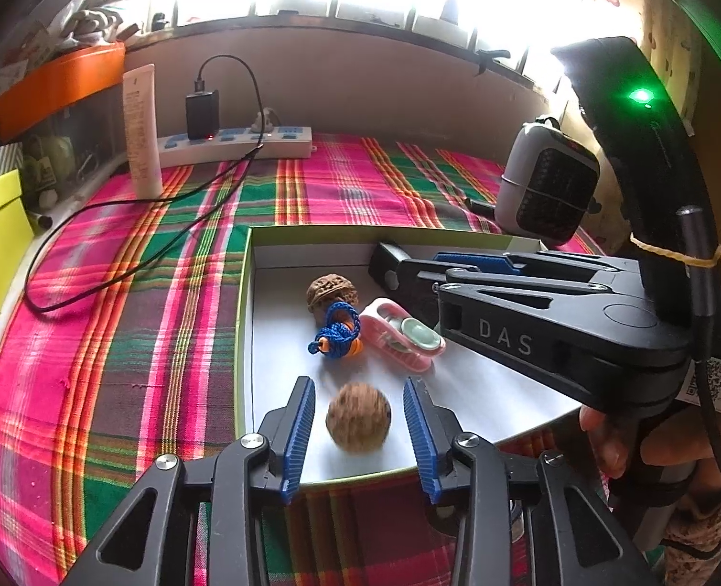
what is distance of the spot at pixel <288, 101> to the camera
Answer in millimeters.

421 mm

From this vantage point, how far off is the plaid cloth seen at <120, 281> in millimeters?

165 mm

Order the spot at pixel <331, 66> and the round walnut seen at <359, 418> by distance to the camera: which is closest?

the round walnut seen at <359, 418>

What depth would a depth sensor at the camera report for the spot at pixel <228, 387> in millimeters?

135 mm

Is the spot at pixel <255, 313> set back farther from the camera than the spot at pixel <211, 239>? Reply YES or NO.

NO

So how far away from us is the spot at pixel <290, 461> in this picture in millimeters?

70 mm

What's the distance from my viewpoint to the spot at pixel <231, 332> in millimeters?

158 mm

